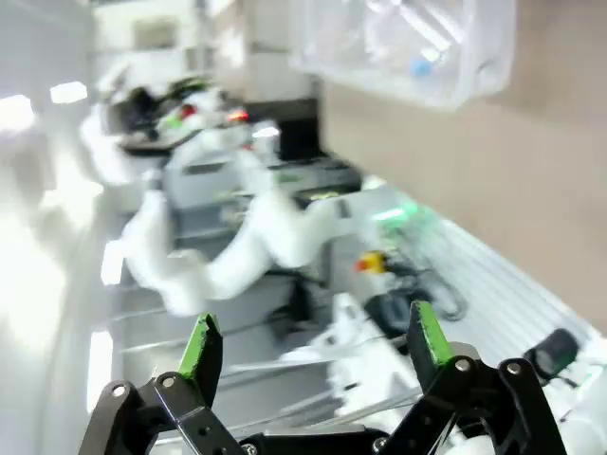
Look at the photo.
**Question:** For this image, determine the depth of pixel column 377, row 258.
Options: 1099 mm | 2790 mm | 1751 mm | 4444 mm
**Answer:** 1099 mm

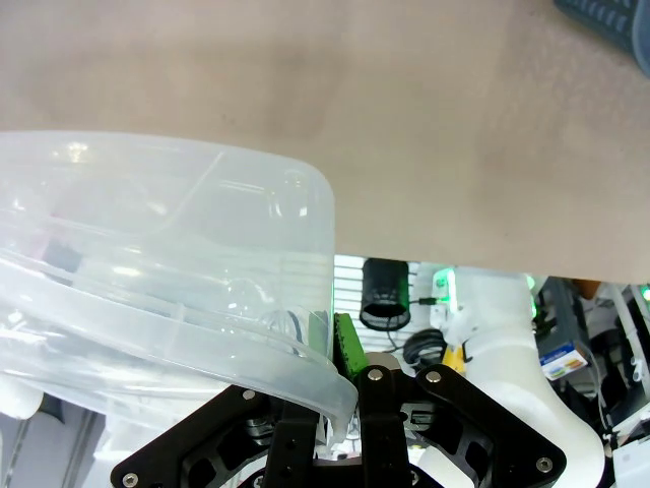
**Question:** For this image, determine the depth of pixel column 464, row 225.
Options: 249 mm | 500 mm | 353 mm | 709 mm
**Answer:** 353 mm

